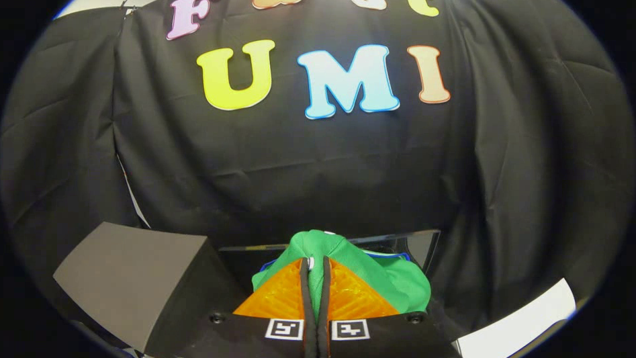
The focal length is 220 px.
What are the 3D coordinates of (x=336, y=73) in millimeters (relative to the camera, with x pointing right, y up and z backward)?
(68, 443, -703)

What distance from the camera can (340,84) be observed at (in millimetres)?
720

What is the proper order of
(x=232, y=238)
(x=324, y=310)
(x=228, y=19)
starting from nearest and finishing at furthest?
(x=324, y=310) → (x=228, y=19) → (x=232, y=238)

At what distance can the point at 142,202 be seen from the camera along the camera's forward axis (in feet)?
2.408

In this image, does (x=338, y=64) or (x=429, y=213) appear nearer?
(x=338, y=64)

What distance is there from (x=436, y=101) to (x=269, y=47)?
71.5 centimetres

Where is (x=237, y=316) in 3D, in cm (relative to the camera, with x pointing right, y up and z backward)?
(-3.3, -6.5, -6.6)

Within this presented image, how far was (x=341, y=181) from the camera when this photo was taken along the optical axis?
843mm

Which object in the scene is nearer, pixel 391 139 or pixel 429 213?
pixel 391 139

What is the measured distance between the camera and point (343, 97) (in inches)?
29.01

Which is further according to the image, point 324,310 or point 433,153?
point 433,153

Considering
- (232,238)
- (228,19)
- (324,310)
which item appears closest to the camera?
(324,310)

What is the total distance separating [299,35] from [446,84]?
0.649 meters

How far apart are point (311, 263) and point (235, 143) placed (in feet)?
2.484

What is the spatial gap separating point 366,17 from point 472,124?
0.674 m

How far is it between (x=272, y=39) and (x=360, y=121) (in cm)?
51.2

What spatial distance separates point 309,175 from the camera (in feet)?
2.731

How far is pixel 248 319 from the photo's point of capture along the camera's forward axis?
65mm

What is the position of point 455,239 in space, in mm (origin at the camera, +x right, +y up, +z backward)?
(738, -387, -955)

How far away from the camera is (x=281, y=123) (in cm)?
77.1

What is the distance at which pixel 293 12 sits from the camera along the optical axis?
1.979 feet

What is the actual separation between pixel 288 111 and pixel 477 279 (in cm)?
124.4

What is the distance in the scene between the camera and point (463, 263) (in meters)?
0.849
